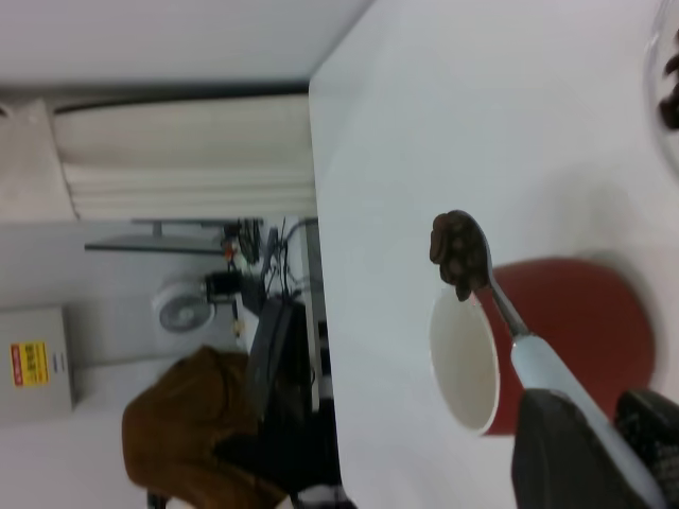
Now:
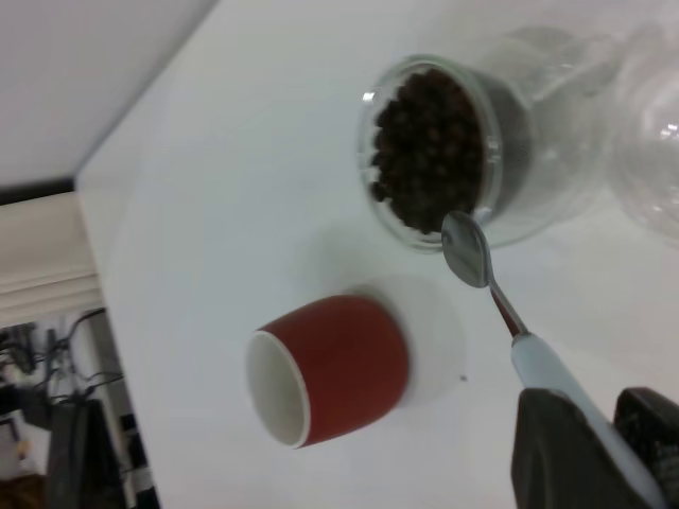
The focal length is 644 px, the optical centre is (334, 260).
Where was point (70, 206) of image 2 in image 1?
[303, 109]
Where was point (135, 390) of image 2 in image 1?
[331, 305]
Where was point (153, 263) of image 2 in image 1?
[367, 180]
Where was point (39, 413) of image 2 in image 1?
[256, 301]
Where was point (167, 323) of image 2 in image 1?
[370, 246]
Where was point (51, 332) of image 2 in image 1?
[274, 230]
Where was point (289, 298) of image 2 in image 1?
[505, 248]
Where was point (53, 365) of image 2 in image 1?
[272, 261]
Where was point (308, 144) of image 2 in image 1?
[573, 55]
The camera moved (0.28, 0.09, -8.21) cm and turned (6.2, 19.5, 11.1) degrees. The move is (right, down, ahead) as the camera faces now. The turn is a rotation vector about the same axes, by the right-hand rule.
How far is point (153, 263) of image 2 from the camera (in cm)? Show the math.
In image 1: (367, 180)
Lens distortion: small
Without the rotation = (367, 180) rotated by (-6.2, -19.5, -11.1) degrees = (134, 265)
Shift in x = 134 − 153 = -19 px
Pixels from centre = 134 − 334 = -200 px
Depth = (focal length × move right − pixels from centre × move ahead) ÷ shift = (644 × 0.28 − (-200) × (-8.21)) ÷ (-19) = (180.32 − 1642) ÷ (-19) = -1461.68 ÷ (-19) = 76.9 cm
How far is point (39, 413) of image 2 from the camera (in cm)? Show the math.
In image 1: (256, 301)
Lens distortion: small
Without the rotation = (256, 301) rotated by (-6.2, -19.5, -11.1) degrees = (31, 419)
Shift in x = 31 − 39 = -8 px, too small to triangulate
Depth by eye ≈ 180.1 cm
